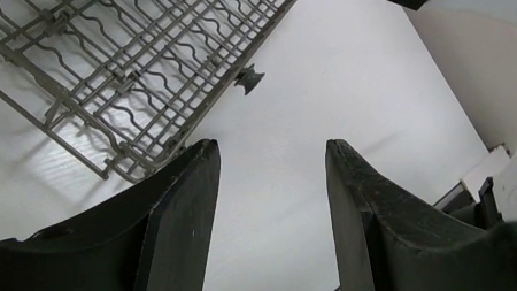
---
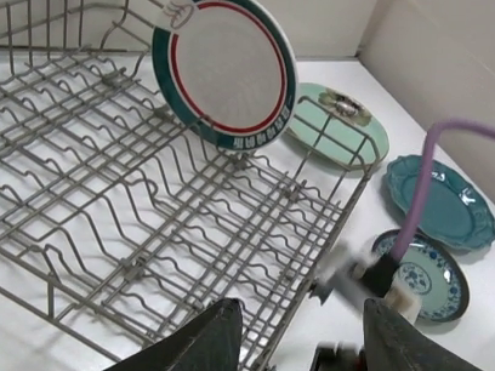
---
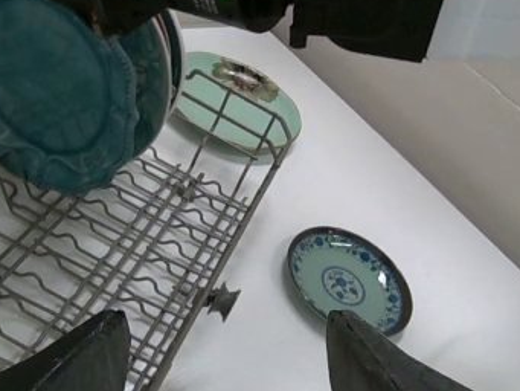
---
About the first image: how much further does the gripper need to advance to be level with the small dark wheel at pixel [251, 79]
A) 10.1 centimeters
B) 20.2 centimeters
B
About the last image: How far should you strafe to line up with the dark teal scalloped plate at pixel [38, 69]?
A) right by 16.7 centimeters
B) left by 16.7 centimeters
B
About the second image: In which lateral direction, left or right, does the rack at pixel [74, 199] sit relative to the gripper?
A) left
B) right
A
